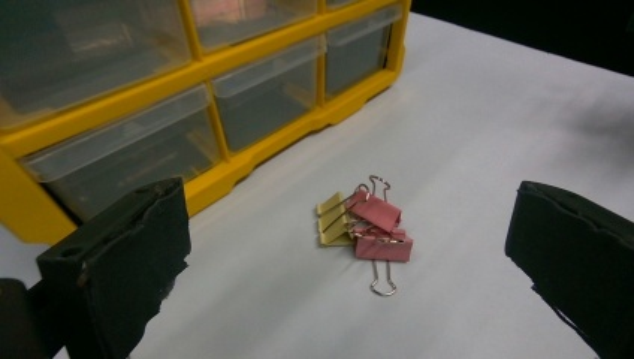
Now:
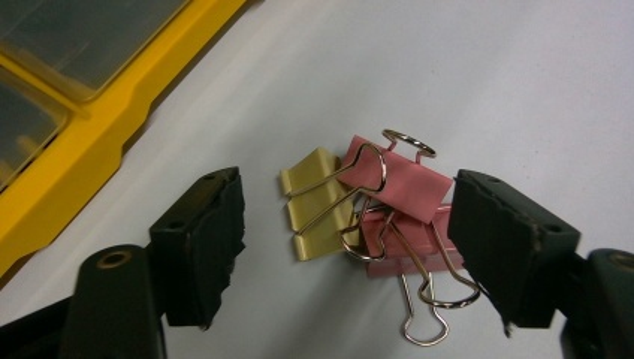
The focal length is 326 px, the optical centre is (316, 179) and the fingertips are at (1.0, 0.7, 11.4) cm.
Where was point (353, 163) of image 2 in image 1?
[355, 193]
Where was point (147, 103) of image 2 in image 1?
[253, 165]
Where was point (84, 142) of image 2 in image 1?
[223, 172]
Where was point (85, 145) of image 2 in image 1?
[223, 174]
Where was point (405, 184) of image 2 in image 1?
[378, 210]
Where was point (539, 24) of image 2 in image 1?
[460, 161]
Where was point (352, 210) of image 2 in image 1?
[351, 218]
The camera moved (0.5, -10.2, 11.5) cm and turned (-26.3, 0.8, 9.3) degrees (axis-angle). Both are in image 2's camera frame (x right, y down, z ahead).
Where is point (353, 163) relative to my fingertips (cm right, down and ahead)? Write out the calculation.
Same point in image 1: (355, 193)
Lens distortion: small
Without the rotation = (355, 193) rotated by (26.3, -0.8, -9.3) degrees = (343, 29)
Parallax in y = 29 - 163 = -134 px
Pixels from centre = 29 - 179 = -150 px
Depth = (focal length * move down - pixels from centre * move ahead) / parallax = (326 * (-10.2) - (-150) * 11.5) / (-134) = (-3325.2 - (-1725)) / (-134) = -1600.2 / (-134) = 11.9 cm
Right of the camera = (x - centre x) * depth / focal length = (353 - 316) * 11.9 / 326 = 1.4 cm
Down from the camera = (y - centre y) * depth / focal length = (163 - 179) * 11.9 / 326 = -0.6 cm
Offset = (right, down, depth) - fingertips = (1.4, -0.6, 11.9) - (1.0, 0.7, 11.4) = (0.4, -1.3, 0.5) cm
Between the fingers? maybe
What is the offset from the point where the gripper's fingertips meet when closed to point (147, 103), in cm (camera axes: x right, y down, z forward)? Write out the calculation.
Same point in image 1: (253, 165)
Lens distortion: small
Without the rotation = (253, 165) rotated by (26.3, -0.8, -9.3) degrees = (225, 14)
Parallax in y = 14 - 103 = -89 px
Pixels from centre = 14 - 179 = -165 px
Depth = (focal length * move down - pixels from centre * move ahead) / parallax = (326 * (-10.2) - (-165) * 11.5) / (-89) = (-3325.2 - (-1897.5)) / (-89) = -1427.7 / (-89) = 16.0 cm
Right of the camera = (x - centre x) * depth / focal length = (147 - 316) * 16.0 / 326 = -8.3 cm
Down from the camera = (y - centre y) * depth / focal length = (103 - 179) * 16.0 / 326 = -3.7 cm
Offset = (right, down, depth) - fingertips = (-8.3, -3.7, 16.0) - (1.0, 0.7, 11.4) = (-9.3, -4.4, 4.6) cm
Between the fingers? no
